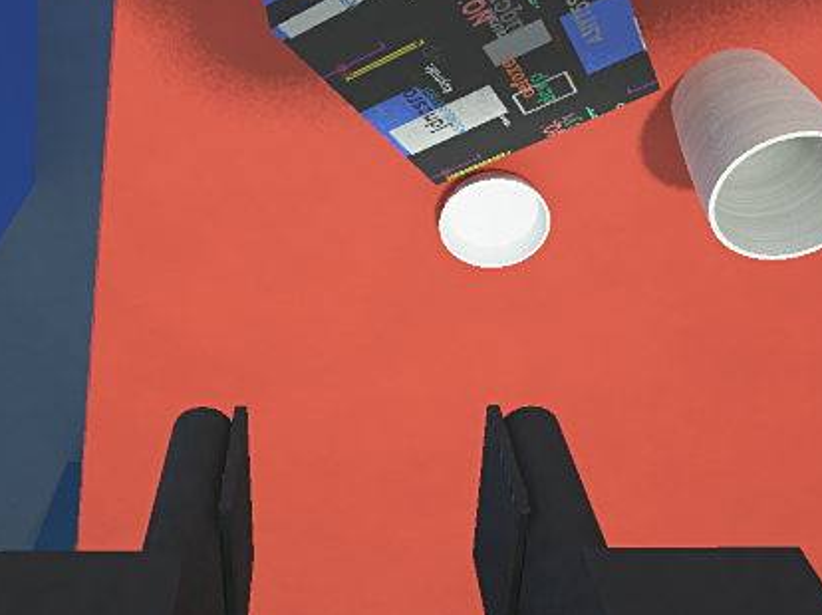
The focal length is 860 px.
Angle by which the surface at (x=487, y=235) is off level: 1°
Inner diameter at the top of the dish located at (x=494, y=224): 5.4 centimetres
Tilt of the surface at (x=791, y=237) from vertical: 1°
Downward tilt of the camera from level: 48°
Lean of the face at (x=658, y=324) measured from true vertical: 90°
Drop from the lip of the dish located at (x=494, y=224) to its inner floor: 1.2 centimetres
